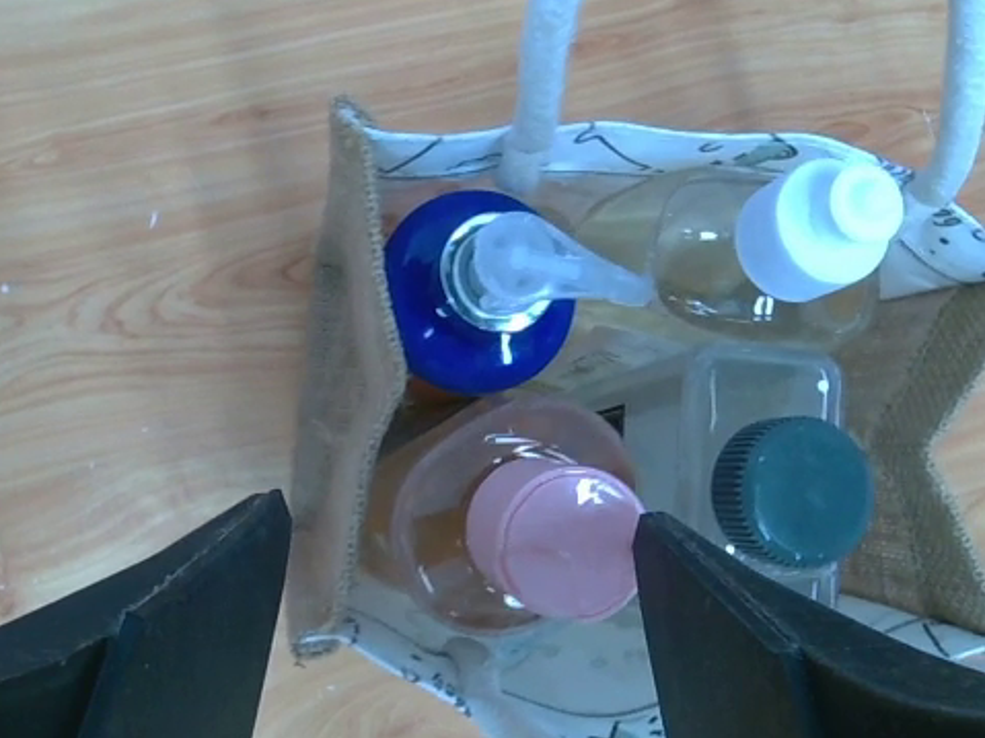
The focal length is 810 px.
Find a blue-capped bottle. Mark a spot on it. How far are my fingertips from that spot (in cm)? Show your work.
Where the fingertips would meet: pixel (454, 520), depth ≈ 14.9 cm
Blue-capped bottle: pixel (484, 278), depth ≈ 17.1 cm
Ahead = object depth - fingertip depth = 17.1 - 14.9 = 2.2 cm
Right of the fingertips ≈ 0.6 cm
Down from the fingertips ≈ -4.9 cm
Distance = sqrt(ahead^2 + right^2 + down^2) = sqrt(2.2^2 + 0.6^2 + (-4.9)^2) = 5.4 cm
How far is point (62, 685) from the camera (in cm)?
6.9
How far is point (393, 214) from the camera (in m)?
0.22
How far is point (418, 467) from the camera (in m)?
0.19
